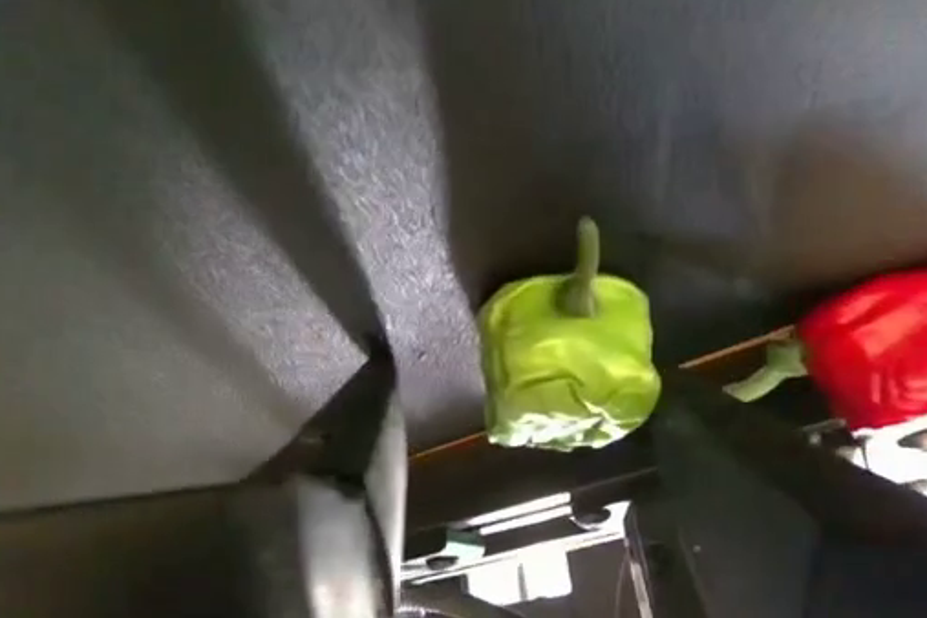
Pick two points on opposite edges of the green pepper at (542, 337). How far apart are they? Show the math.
Physical span: about 2.5 cm
Endpoints: (480, 345), (652, 324)
Span in pixels = sqrt((652 - 480)^2 + (345 - 324)^2) = 173 px
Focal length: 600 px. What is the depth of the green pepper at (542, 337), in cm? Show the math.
Depth = focal length * physical span / span in pixels = 600 * 2.5 / 173 = 8.7 cm
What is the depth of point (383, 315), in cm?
9.4
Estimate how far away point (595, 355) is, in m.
0.081
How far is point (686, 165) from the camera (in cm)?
7.4
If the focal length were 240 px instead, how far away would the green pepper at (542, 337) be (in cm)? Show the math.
Depth = focal length * physical span / span in pixels = 240 * 2.5 / 173 = 3.5 cm
